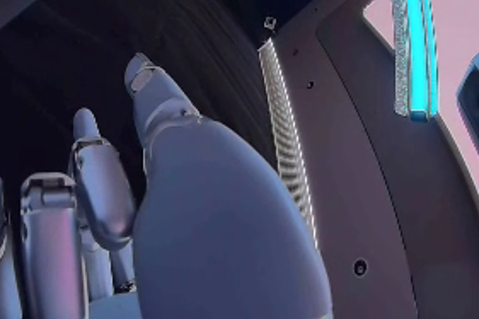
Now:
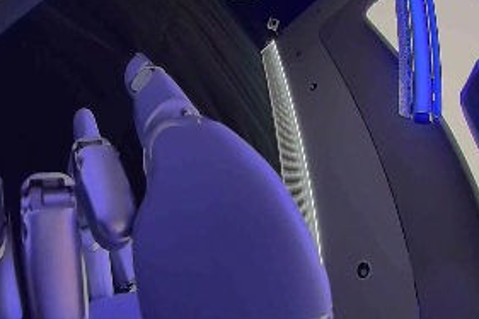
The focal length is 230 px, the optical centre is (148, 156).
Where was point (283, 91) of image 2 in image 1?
[280, 88]
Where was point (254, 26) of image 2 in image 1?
[252, 25]
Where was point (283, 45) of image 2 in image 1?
[280, 43]
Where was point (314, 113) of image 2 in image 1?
[311, 111]
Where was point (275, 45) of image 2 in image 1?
[272, 43]
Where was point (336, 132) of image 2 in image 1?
[333, 130]
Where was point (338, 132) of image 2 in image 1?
[335, 130]
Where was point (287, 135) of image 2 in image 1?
[283, 132]
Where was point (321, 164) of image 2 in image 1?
[317, 161]
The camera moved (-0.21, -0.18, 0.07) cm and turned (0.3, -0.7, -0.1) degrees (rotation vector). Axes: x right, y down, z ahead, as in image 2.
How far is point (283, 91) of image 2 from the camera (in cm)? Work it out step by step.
In image 1: (280, 88)
Lens distortion: too large to triangulate
Estimated depth ≈ 202.6 cm
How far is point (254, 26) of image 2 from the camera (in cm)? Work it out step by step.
In image 1: (252, 25)
Lens distortion: too large to triangulate
Estimated depth ≈ 255.6 cm
